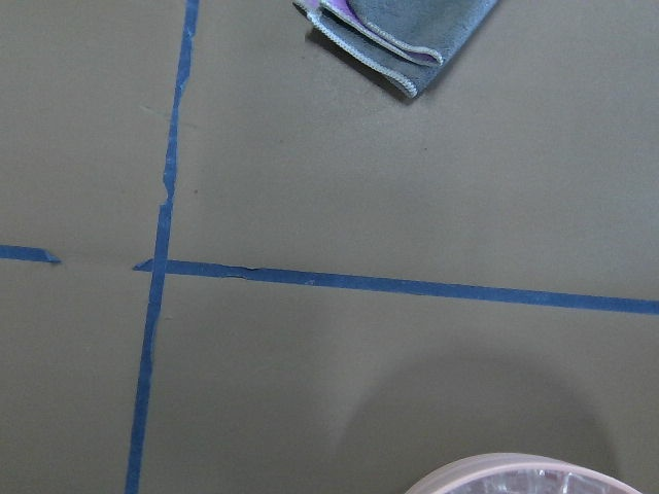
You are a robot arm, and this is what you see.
**how far is the spot at x=66, y=43 from the spot at x=139, y=269 in real life**
185 millimeters

**From this vantage point, how far off is the spot at x=519, y=303?**
347 millimeters

**Length of the straight line joining the spot at x=250, y=239 and the spot at x=130, y=313?**
103 millimeters

**Please tell me the depth of the spot at x=250, y=239 as seen from the camera.**
352 millimeters

**Let me know the depth of the spot at x=66, y=43.**
366 millimeters

**More than 900 millimeters between the camera and the spot at x=130, y=313?**
No

**Find the depth of the spot at x=141, y=396.**
344 millimeters

